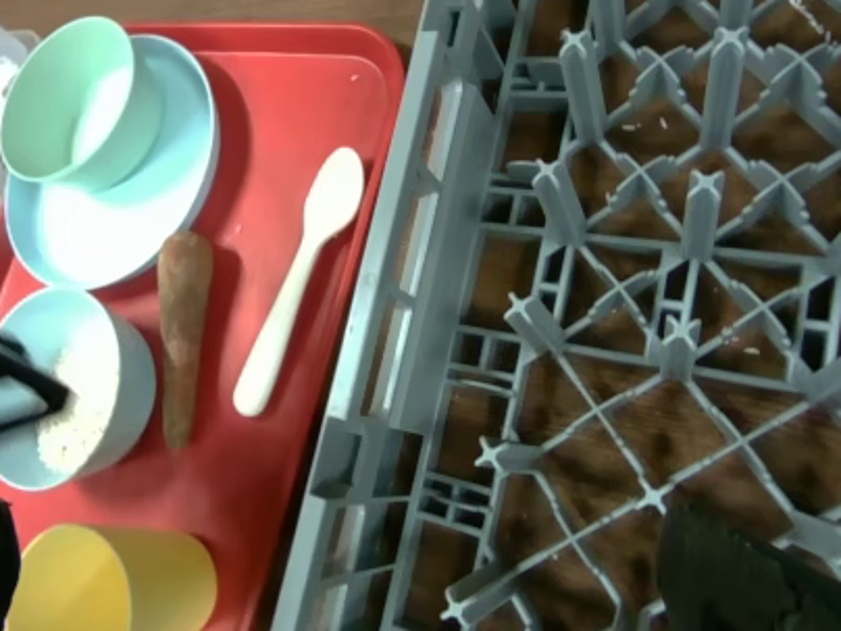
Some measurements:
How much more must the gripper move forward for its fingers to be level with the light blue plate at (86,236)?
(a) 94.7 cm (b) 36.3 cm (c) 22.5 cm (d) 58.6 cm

b

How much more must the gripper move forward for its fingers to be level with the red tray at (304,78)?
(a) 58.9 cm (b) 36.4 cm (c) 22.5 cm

b

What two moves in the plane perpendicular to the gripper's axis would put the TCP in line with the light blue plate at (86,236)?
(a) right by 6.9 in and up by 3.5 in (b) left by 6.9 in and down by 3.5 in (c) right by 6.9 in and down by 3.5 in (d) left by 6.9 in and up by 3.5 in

b

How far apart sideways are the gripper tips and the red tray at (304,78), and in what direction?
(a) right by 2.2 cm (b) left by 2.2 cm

b

